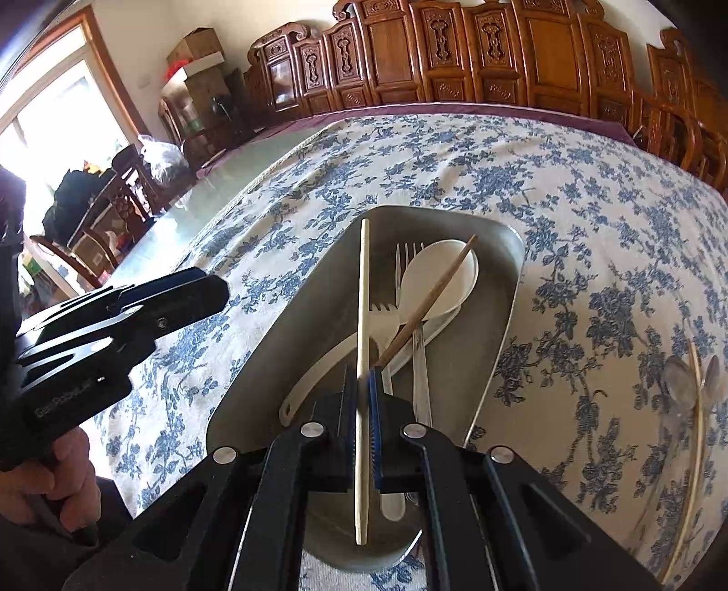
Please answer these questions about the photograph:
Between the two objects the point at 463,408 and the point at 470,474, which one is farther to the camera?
the point at 463,408

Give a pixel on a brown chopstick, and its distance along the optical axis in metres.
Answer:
(432, 299), 0.165 metres

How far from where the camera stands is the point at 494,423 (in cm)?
14.1

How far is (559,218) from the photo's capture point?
0.219 meters

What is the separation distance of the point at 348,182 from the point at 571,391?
35.1 cm

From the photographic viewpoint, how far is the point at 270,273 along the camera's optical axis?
0.279 meters

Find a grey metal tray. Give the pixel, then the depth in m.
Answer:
(309, 318), 0.182 m

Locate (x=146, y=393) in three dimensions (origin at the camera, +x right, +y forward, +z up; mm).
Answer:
(-236, 229, -95)

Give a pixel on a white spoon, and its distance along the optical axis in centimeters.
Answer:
[422, 274], 19.2 centimeters

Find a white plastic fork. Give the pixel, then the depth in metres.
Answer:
(384, 322), 0.186 metres

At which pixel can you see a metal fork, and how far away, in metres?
(422, 363), 0.167 metres

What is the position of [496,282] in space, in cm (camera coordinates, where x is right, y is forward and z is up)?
(9.9, 19.1, 1.8)

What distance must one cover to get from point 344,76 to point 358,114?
315mm

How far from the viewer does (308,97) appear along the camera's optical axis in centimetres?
120.9

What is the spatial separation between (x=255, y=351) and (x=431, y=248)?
0.137 meters

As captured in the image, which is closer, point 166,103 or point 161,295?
point 161,295

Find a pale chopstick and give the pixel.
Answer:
(363, 290)

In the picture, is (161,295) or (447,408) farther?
(447,408)

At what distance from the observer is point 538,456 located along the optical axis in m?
0.120

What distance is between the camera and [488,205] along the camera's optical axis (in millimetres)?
252

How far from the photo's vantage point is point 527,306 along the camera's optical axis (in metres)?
0.179

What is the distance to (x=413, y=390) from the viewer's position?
16.1cm

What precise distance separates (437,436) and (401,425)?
0.013m
